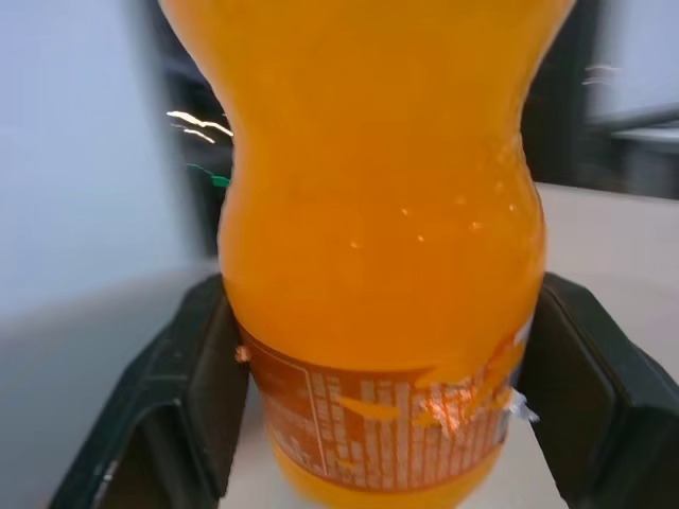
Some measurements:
Tell me the distance from the camera to the surface at x=291, y=453.
It's roughly 7.8 centimetres from the lens.
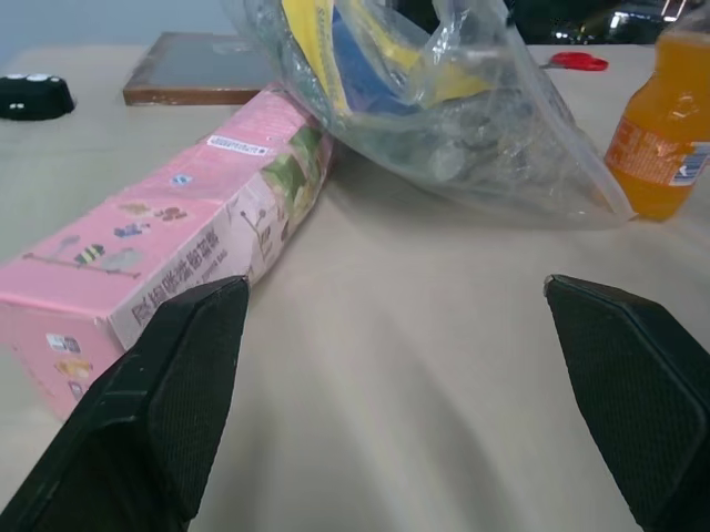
Tell me the distance from the camera to the surface at x=455, y=140.
It's roughly 23.4 centimetres from the lens.
